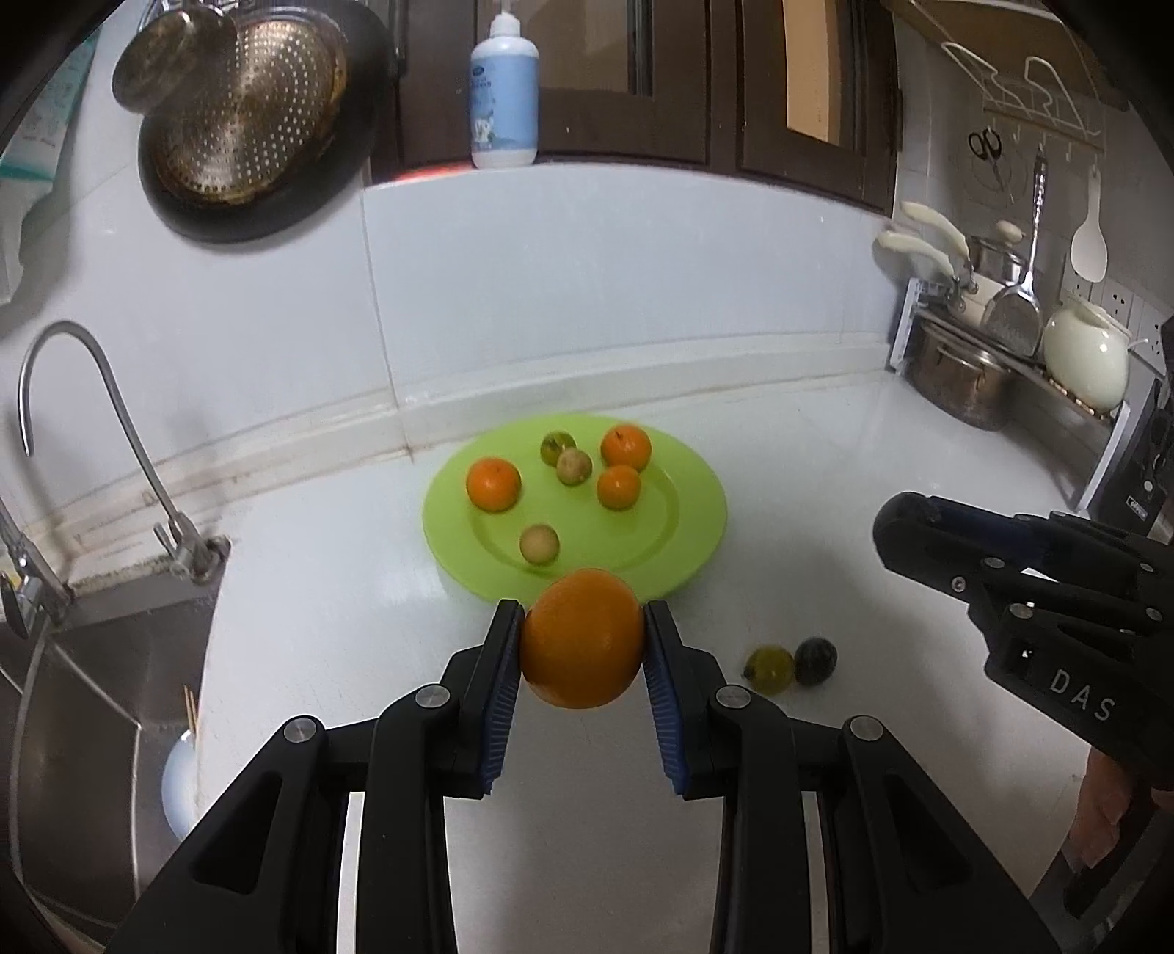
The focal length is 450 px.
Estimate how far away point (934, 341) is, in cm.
47.4
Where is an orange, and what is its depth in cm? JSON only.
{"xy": [585, 627], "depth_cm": 10.0}
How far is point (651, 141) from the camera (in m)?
0.367
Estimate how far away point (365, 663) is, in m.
0.233
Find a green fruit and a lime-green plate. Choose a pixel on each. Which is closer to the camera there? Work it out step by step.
Green fruit: pixel (768, 671), depth ≈ 20.7 cm
Lime-green plate: pixel (654, 544), depth ≈ 30.1 cm
Comparison: 20.7 < 30.1
Closer: green fruit
